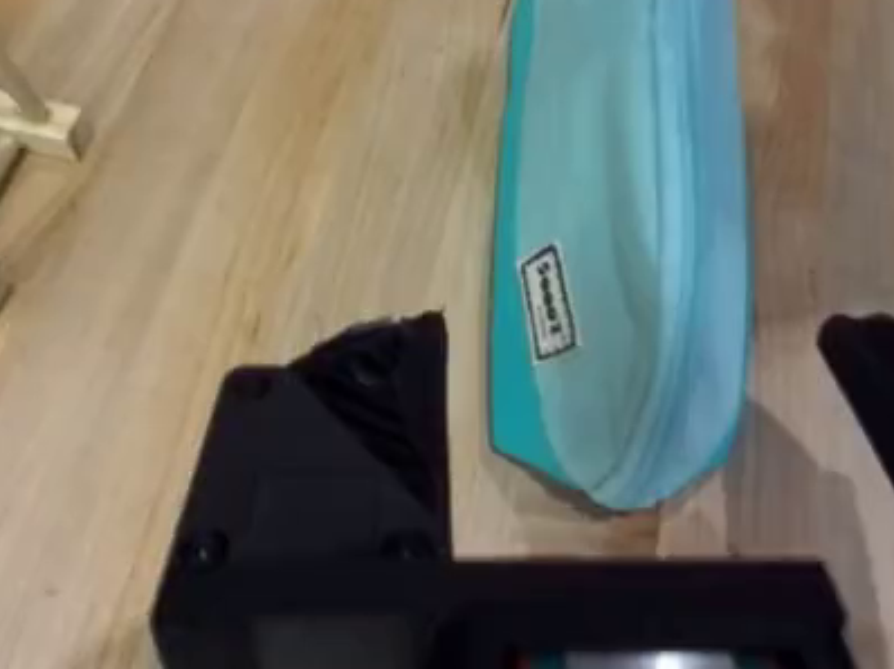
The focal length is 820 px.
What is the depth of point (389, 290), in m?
0.292
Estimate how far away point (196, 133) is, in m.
0.320
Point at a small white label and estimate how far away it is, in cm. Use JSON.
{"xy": [540, 268], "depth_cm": 23.9}
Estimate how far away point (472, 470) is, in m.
0.265
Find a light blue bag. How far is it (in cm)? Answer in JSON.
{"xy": [621, 227], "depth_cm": 20.5}
